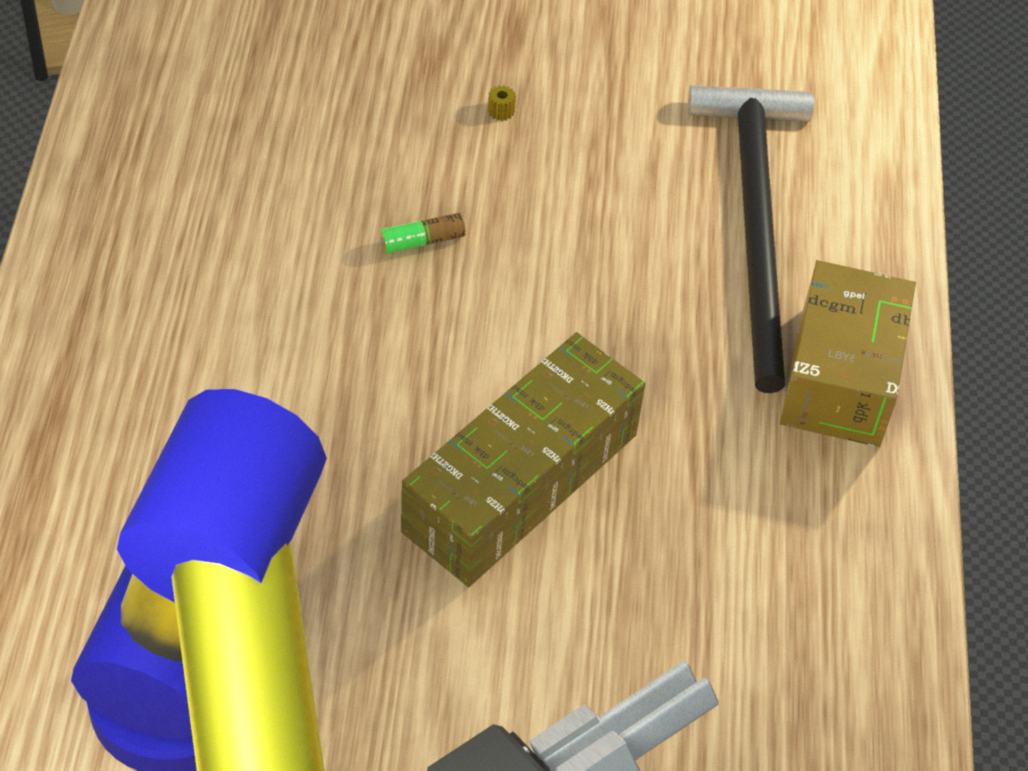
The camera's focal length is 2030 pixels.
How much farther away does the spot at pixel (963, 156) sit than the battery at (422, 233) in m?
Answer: approximately 1.41 metres
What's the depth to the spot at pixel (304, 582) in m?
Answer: approximately 1.52 metres
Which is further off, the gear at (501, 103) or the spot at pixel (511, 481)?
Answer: the gear at (501, 103)
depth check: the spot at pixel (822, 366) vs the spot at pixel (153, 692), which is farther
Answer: the spot at pixel (822, 366)
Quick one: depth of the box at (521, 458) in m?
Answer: approximately 1.51 metres
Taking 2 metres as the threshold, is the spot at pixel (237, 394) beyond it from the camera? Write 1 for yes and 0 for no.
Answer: 0
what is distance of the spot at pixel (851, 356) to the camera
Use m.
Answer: approximately 1.59 metres
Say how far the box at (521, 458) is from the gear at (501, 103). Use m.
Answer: approximately 0.42 metres
